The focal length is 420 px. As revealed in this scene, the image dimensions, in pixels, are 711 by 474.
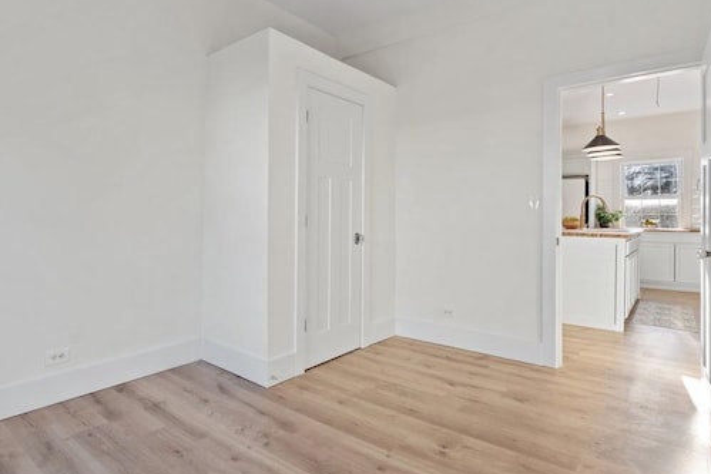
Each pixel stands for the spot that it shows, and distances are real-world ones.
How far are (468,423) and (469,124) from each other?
2.39m

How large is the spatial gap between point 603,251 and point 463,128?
2.03 metres

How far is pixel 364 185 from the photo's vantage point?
3686 mm

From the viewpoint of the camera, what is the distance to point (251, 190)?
114 inches

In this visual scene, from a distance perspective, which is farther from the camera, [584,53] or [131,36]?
[584,53]

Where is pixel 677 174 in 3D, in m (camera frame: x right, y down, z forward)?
(5.39, -1.08, 7.63)

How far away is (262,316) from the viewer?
2.84 metres

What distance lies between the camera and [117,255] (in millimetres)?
2700

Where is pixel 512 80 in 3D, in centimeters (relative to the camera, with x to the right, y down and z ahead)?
(125, -127, 349)

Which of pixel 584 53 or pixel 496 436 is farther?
pixel 584 53

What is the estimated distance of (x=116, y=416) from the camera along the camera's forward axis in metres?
2.31

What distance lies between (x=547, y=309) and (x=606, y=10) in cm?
220

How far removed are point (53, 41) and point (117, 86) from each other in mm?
416

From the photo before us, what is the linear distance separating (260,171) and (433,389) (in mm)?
1846

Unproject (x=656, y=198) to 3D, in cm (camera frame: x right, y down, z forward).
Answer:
(519, -69, 785)

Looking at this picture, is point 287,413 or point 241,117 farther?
point 241,117

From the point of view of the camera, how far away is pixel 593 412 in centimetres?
262

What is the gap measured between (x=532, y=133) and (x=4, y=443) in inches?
152

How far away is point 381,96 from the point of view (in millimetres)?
3885

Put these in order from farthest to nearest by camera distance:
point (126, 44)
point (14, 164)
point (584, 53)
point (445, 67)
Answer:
1. point (445, 67)
2. point (584, 53)
3. point (126, 44)
4. point (14, 164)

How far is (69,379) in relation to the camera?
247 centimetres

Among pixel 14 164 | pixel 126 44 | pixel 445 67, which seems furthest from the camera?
pixel 445 67

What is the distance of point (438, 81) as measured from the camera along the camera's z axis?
386 cm
